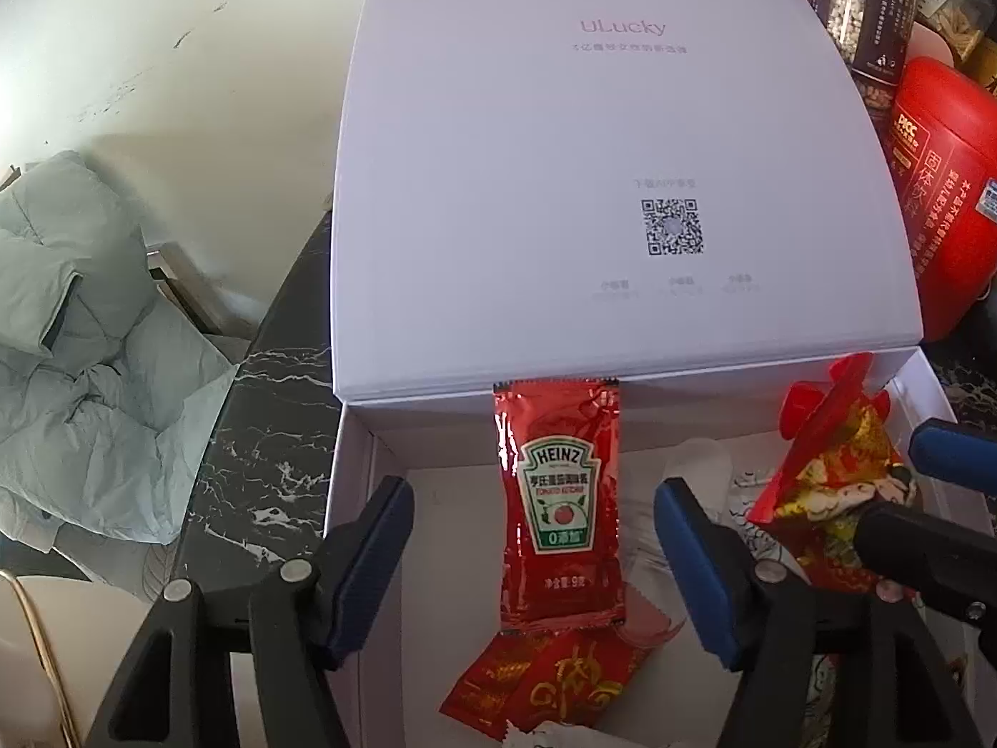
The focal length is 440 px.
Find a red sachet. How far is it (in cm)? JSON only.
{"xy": [558, 430], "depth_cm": 12.6}
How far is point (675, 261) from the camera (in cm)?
12.9
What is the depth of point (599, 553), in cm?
11.9
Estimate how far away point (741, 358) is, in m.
0.128
